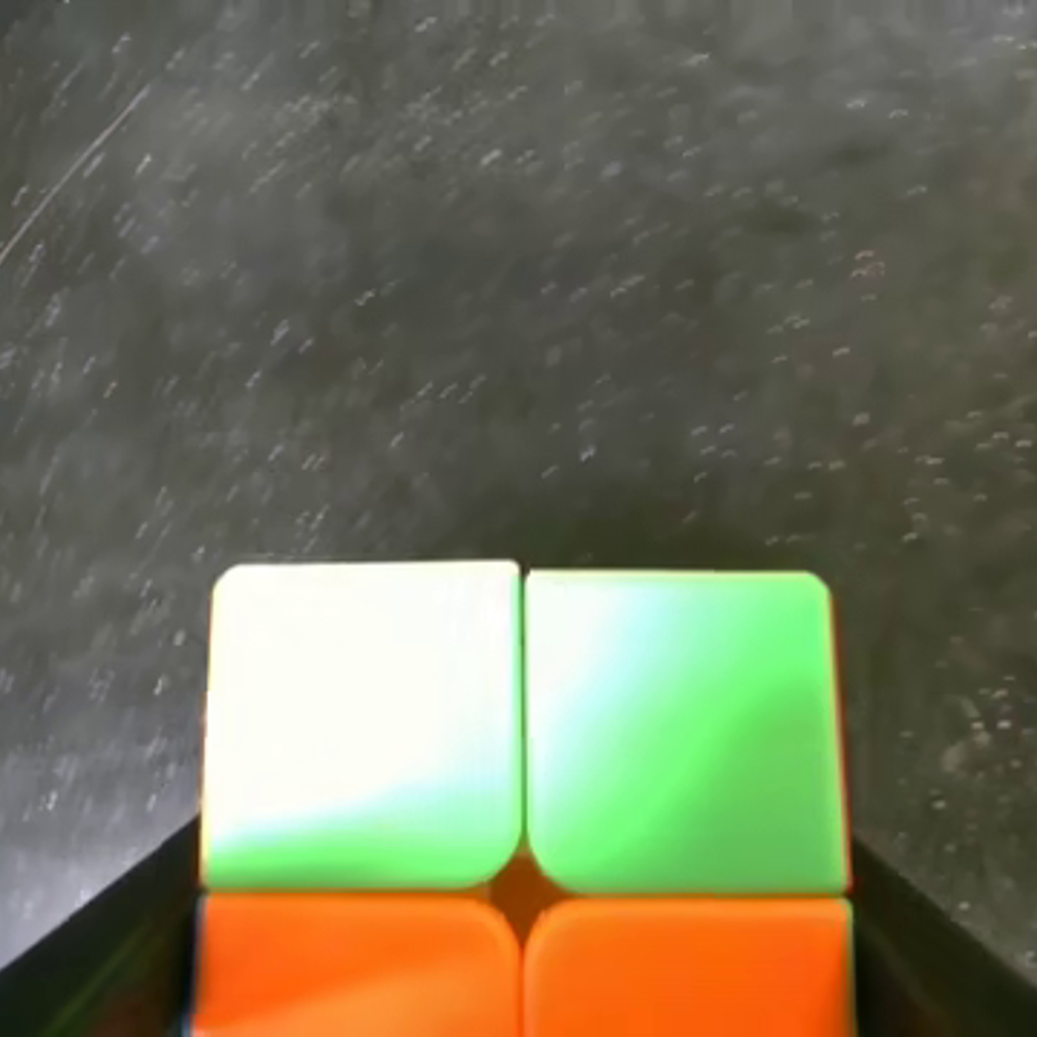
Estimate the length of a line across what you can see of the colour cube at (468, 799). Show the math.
Real span ≈ 5.4 cm
Opposite edges: (203, 799), (842, 799)
Span in pixels = 842 − 203 = 639 px
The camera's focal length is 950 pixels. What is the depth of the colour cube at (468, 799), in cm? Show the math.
Depth = focal length × real span ÷ span in pixels = 950 × 5.4 ÷ 639 = 8.0 cm
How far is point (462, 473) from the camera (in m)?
0.14
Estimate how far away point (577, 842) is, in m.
0.08
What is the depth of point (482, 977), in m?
0.07
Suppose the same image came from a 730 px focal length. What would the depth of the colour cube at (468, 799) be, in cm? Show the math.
Depth = focal length × real span ÷ span in pixels = 730 × 5.4 ÷ 639 = 6.2 cm
